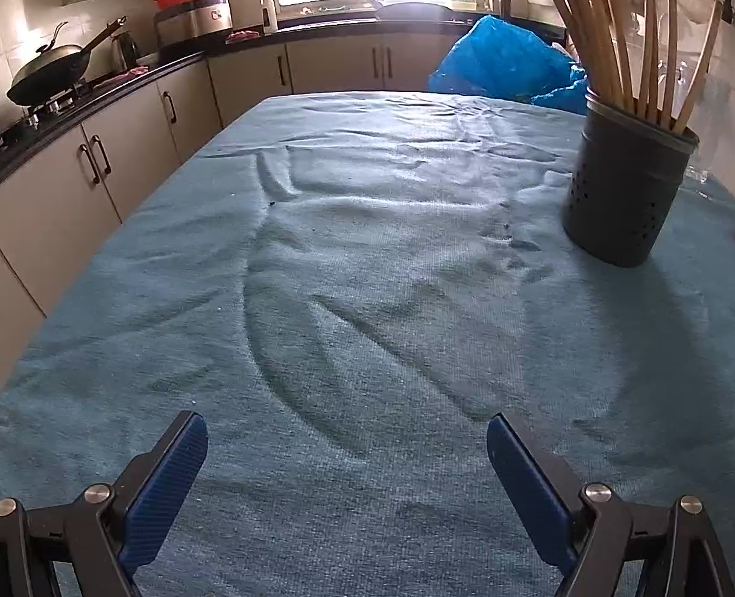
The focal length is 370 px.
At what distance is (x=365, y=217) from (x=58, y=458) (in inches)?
9.14

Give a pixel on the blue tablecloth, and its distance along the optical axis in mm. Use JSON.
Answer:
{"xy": [352, 282], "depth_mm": 198}

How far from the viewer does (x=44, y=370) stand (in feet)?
0.509

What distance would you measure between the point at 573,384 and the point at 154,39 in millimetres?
1983

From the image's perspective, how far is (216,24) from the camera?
110.5 cm

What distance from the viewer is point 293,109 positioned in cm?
44.3

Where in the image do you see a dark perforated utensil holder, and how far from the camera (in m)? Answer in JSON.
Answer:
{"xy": [623, 186], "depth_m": 0.173}

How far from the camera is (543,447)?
0.084 meters

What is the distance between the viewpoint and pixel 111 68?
1.161m

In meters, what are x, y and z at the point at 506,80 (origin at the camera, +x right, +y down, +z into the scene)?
(0.299, -0.463, 0.648)

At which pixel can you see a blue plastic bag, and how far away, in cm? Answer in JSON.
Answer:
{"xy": [502, 60], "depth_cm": 61.7}

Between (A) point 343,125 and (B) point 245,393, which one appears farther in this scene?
(A) point 343,125

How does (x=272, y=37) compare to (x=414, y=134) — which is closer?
(x=414, y=134)

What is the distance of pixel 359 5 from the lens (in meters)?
1.482

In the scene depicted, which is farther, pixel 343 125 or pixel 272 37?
pixel 272 37

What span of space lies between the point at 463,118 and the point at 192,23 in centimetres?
135.6

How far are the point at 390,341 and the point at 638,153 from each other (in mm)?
174

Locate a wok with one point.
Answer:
(49, 68)

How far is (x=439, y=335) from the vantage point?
0.172 m

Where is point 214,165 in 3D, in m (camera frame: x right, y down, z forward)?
(-0.148, -0.132, 0.326)

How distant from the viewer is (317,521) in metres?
0.113
